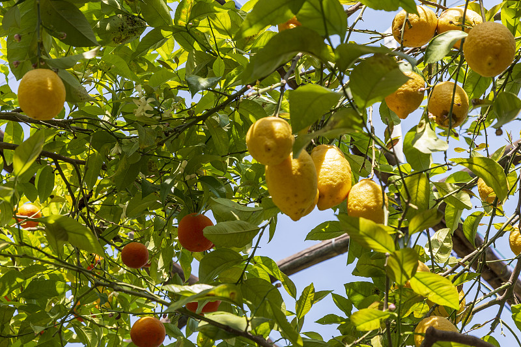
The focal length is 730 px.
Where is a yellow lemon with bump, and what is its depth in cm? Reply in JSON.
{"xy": [331, 175], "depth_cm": 95.9}
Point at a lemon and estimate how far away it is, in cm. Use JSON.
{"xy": [293, 185], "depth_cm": 88.8}
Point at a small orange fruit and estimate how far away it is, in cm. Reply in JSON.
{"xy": [194, 232], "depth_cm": 131.2}
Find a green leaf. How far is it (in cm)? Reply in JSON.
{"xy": [284, 52], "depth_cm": 83.0}
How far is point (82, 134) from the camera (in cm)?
151.0
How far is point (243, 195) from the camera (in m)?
1.611
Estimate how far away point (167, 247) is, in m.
1.546
